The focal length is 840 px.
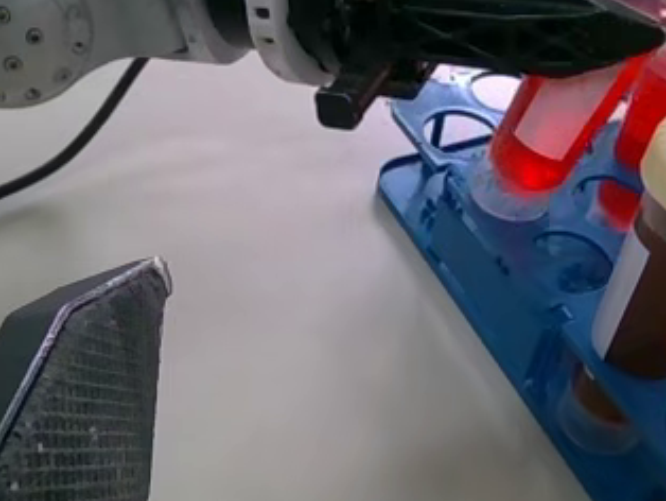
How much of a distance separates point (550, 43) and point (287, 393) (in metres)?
0.133

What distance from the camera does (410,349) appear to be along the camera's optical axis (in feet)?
0.945

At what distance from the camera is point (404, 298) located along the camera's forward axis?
30.5 cm

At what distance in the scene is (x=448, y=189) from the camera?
0.950 ft

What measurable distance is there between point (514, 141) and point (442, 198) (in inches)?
1.56

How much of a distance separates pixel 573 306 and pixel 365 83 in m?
0.090

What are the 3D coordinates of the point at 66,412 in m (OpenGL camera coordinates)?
(-0.023, -0.014, -0.075)

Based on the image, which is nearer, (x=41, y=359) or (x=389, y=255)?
(x=41, y=359)

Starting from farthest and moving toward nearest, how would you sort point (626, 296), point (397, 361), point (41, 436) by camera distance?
point (397, 361) > point (626, 296) > point (41, 436)

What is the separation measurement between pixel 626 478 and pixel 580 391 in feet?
0.095

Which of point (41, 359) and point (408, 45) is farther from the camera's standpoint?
point (408, 45)

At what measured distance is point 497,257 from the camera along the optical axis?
0.269m

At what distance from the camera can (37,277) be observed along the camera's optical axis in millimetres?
287

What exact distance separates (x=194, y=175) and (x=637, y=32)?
17.8 centimetres

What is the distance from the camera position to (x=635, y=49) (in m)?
0.225

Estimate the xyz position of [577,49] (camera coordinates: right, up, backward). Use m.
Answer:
(0.068, 0.056, -0.228)

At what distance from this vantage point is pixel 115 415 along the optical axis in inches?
3.35

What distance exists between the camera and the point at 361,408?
268 millimetres

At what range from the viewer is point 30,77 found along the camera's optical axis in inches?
10.45

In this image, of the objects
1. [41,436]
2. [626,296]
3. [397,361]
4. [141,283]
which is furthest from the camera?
[397,361]

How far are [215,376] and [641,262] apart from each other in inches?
5.37

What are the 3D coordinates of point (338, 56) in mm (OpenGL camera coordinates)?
(2, 59, -254)

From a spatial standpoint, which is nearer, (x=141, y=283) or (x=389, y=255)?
(x=141, y=283)
